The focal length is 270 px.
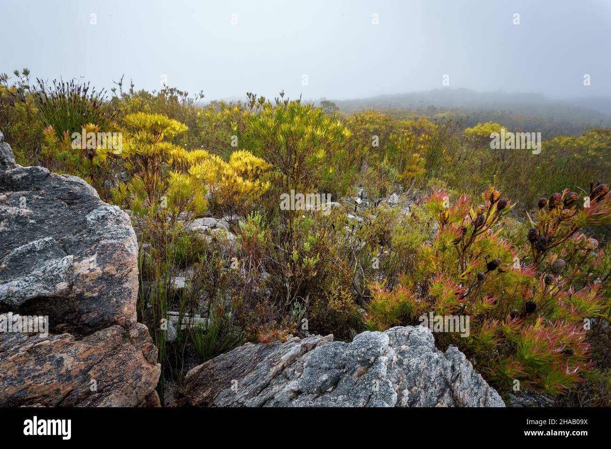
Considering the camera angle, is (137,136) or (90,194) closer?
(90,194)

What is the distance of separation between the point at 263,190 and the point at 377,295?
6.34 feet

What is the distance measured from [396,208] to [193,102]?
821 centimetres

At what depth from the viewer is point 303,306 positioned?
255cm

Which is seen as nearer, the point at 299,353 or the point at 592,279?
the point at 299,353

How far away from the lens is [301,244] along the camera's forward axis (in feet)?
9.27

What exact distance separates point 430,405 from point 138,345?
1.60 meters

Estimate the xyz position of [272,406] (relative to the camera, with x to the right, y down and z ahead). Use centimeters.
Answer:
(-18, 98, 147)

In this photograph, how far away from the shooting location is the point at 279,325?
221 cm

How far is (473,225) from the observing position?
1782 mm

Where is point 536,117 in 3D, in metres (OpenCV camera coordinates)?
(25.83, -11.98, 30.67)

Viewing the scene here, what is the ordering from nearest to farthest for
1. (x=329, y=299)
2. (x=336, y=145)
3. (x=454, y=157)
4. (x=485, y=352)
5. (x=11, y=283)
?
(x=11, y=283)
(x=485, y=352)
(x=329, y=299)
(x=336, y=145)
(x=454, y=157)

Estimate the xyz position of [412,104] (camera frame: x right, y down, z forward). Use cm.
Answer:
(1889, -2113, 4856)

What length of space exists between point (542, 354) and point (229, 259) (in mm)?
2372

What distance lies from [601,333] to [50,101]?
7.56m

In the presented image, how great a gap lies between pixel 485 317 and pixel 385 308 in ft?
2.30

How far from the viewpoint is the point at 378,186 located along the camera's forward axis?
5.31m

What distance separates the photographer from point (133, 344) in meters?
1.49

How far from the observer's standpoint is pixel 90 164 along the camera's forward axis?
3199mm

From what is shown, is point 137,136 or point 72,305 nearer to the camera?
point 72,305

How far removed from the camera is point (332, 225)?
3.19 meters

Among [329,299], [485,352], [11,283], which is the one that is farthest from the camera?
[329,299]

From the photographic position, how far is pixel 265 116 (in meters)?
3.65
